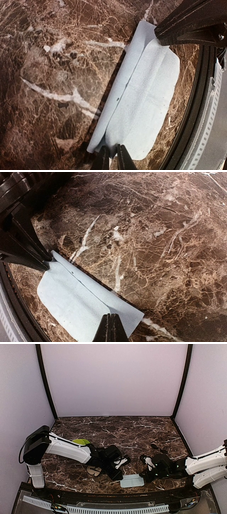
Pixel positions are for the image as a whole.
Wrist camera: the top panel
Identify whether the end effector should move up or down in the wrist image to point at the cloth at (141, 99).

up

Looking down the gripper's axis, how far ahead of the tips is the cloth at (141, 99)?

31 mm

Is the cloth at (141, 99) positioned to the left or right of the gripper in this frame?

right

